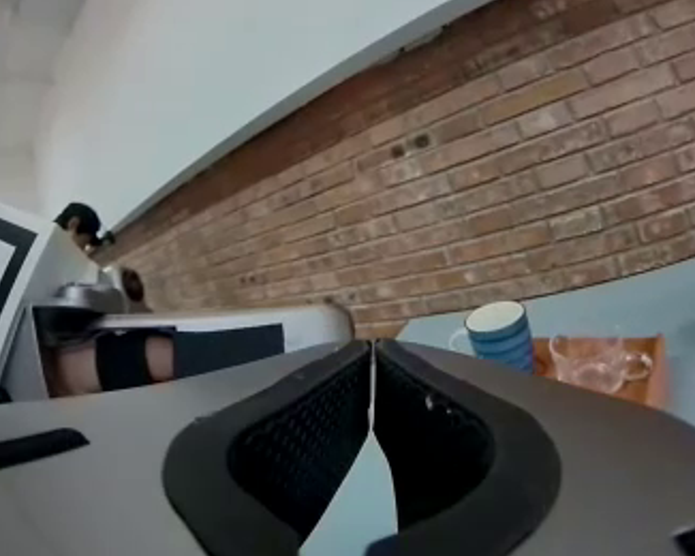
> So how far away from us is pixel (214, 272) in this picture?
around 136.1cm
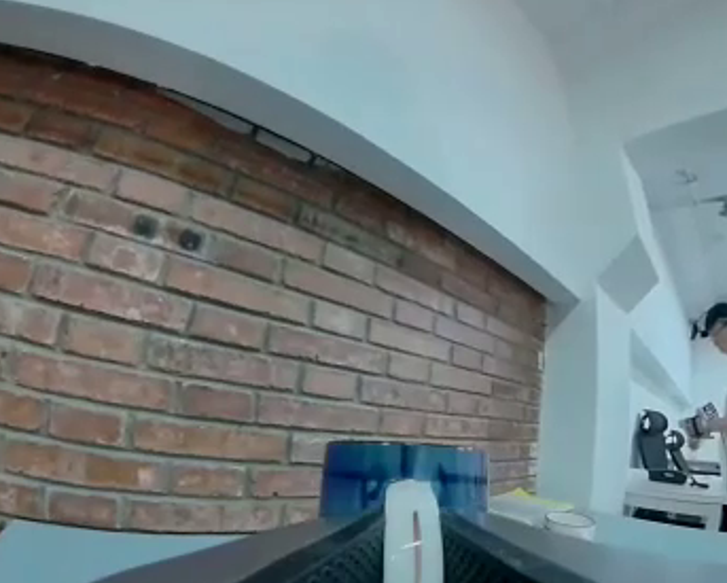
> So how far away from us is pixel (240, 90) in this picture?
around 46.8cm
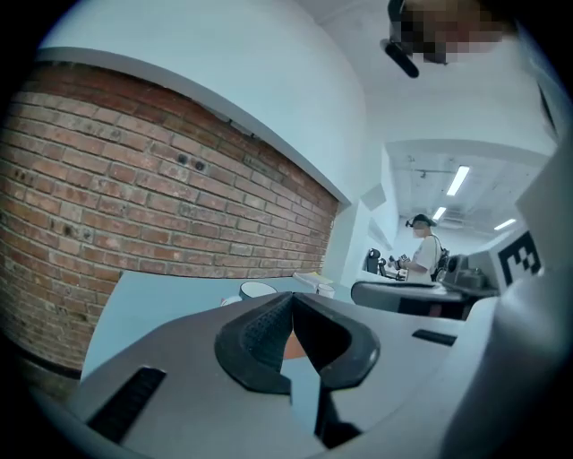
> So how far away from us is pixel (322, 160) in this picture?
around 70.8cm
